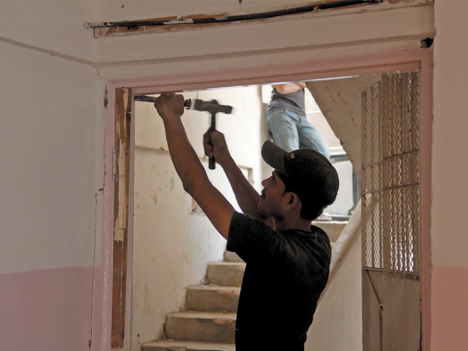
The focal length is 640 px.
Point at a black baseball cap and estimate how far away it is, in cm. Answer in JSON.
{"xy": [305, 176], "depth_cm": 204.5}
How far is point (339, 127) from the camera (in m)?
3.934
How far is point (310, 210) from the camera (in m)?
2.075
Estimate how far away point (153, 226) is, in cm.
381.8
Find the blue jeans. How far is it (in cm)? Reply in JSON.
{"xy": [295, 132], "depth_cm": 476.7}
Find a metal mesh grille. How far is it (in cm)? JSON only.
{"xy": [391, 175], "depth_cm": 275.6}
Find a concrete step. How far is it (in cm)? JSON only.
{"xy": [200, 326], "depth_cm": 390.6}
